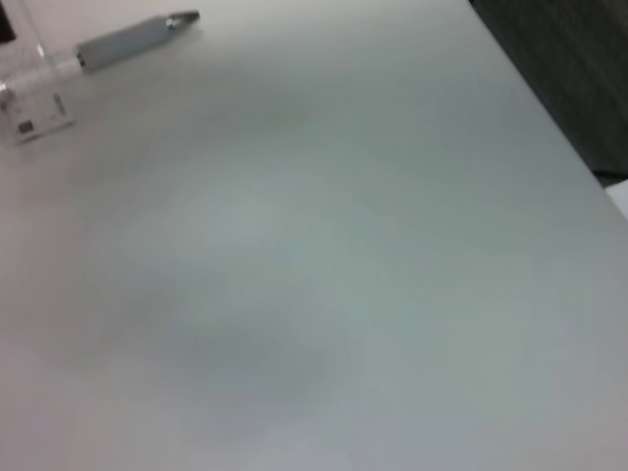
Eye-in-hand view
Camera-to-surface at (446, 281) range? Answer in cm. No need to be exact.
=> It's about 28 cm away.
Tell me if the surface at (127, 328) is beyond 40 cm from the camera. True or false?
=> false
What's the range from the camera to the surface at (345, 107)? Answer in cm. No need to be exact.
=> Roughly 31 cm.
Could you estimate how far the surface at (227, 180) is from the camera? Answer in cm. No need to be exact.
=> 30 cm.
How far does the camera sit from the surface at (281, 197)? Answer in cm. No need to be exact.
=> Somewhere near 29 cm.
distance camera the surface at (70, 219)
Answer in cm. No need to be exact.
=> Depth: 29 cm.
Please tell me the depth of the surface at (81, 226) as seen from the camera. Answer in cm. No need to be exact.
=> Looks like 29 cm.
